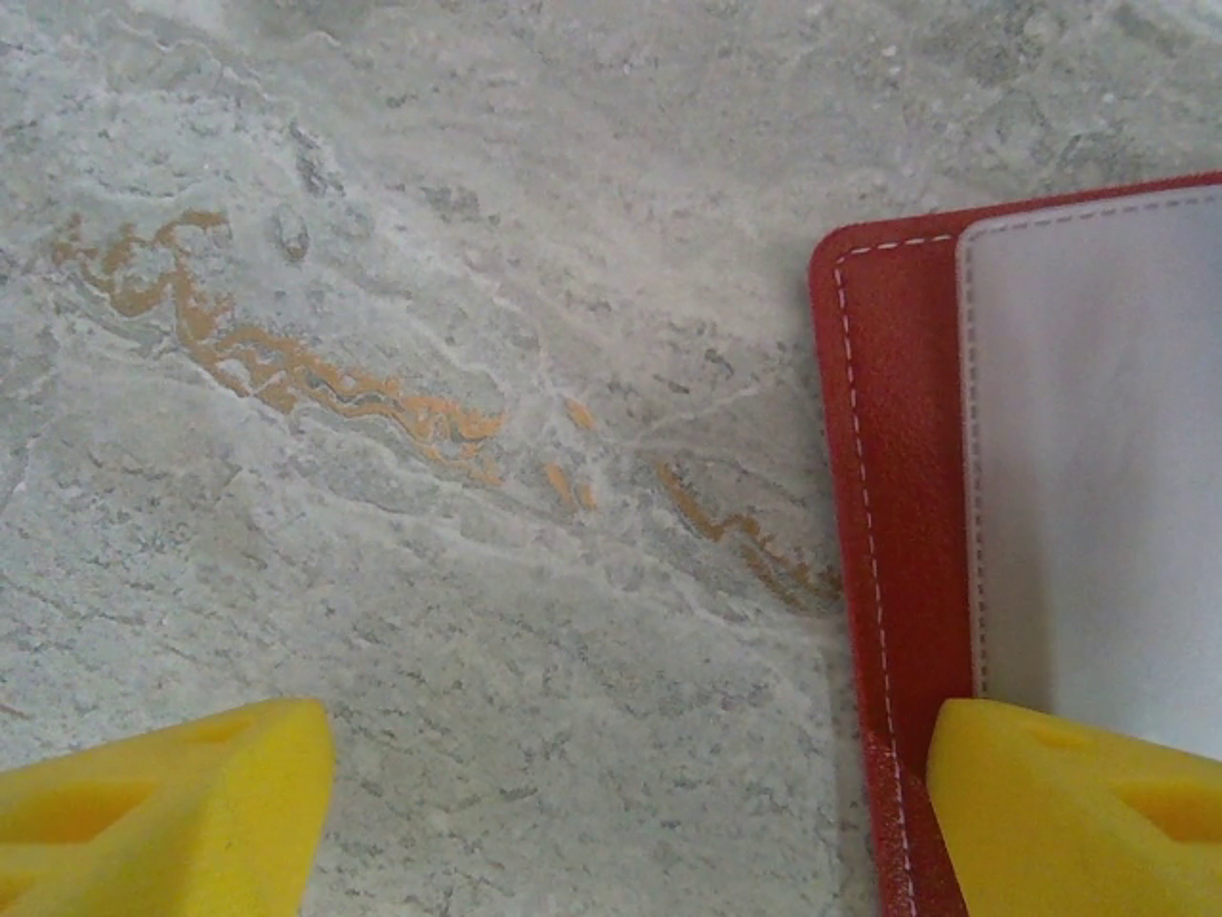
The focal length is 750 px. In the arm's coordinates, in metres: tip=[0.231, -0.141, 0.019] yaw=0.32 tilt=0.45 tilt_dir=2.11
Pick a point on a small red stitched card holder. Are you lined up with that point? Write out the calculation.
Small red stitched card holder: pixel (888, 300)
Where the gripper would land: (636, 720)
Error right in the image ≈ 0.032 m
Error up in the image ≈ 0.055 m
Image right, in the arm's axes = (cos(yaw), sin(yaw)) = (cos(0.32), sin(0.32)) = (0.949, 0.315)
Image up, in the arm's axes = (-sin(yaw), cos(yaw)) = (-0.315, 0.949)
Move = error right × image right + error up × image up = 0.032 × (0.949, 0.315) + 0.055 × (-0.315, 0.949) = (0.013, 0.062) m
Target = tip + move = (0.231, -0.141) + (0.013, 0.062) = (0.244, -0.079) m
Distance to move = √(0.013² + 0.062²) = 0.063 m
Lined up (within 0.02 m)? 0.063 ≥ 0.02, so no
